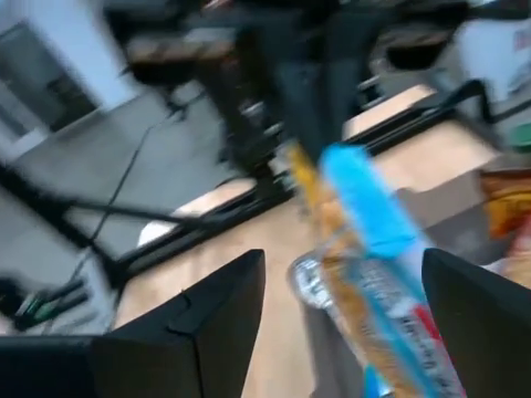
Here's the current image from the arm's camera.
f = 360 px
Looking at the image, how far left or right of the fingertips is the noodle packet at column 378, row 281, in centimeters? Use signs: + is left.

-1.4

How far ahead of the fingertips, along the approach axis, is the noodle packet at column 378, row 281, in centimeters?

1.3

Up or down in the image to point at the noodle packet at column 378, row 281?

down

